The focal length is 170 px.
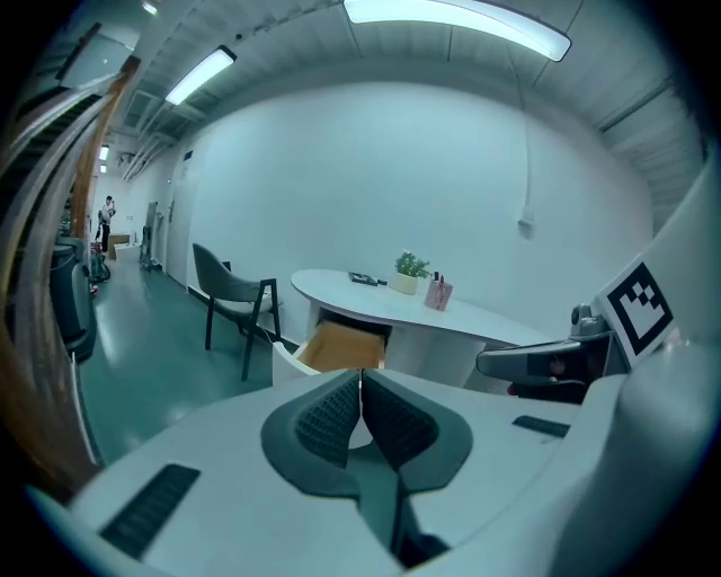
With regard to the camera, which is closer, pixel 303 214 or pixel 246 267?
pixel 303 214

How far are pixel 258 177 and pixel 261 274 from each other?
0.847 m

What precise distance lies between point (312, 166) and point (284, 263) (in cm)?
74.4

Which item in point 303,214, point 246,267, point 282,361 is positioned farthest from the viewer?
point 246,267

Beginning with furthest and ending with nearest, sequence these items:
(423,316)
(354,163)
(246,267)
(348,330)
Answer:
(246,267) > (354,163) > (348,330) > (423,316)

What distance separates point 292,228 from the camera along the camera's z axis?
3.815 feet

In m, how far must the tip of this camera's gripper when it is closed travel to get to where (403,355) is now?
1.079

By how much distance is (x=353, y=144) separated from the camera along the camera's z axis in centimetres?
97.3

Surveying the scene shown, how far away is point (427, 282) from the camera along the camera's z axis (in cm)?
96.1

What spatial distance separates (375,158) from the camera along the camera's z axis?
95.3cm

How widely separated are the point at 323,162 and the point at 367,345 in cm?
120.0

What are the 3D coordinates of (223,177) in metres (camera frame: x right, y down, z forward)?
(-1.423, -1.118, 1.326)

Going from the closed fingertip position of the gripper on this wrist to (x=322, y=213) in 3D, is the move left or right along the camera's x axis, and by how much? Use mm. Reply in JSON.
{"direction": "left", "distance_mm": 258}

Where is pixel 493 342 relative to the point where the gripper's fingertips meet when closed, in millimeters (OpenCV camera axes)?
(407, 126, 323)

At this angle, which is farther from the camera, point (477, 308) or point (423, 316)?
point (477, 308)

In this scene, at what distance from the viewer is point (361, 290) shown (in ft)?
2.081

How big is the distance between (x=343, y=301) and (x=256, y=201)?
135.0 centimetres

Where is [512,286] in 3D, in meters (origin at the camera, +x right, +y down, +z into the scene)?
(0.936, 0.016, 0.846)

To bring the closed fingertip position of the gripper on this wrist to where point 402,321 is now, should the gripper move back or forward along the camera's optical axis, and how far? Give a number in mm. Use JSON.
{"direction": "forward", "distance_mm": 323}

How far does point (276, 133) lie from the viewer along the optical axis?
1.110 m

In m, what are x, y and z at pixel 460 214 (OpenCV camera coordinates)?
(0.592, -0.411, 0.881)

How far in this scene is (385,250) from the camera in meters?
1.018

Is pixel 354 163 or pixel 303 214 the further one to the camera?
pixel 303 214

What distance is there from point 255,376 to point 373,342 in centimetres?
95.9

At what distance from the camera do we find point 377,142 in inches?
36.70

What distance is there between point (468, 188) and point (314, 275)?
1005mm

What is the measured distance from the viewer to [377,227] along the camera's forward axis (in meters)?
1.012
